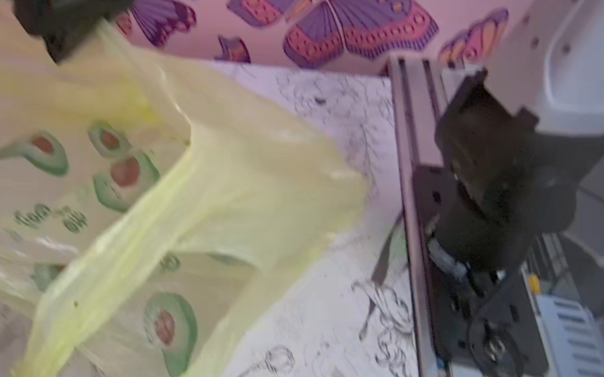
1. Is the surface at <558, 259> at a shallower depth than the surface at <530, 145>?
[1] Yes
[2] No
2
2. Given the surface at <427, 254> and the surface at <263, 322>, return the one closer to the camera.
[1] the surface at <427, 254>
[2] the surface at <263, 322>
2
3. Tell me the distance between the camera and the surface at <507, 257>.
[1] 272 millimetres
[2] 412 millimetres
2
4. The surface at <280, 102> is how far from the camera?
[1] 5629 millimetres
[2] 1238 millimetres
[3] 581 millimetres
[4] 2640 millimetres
3
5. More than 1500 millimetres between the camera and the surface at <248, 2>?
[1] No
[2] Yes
1
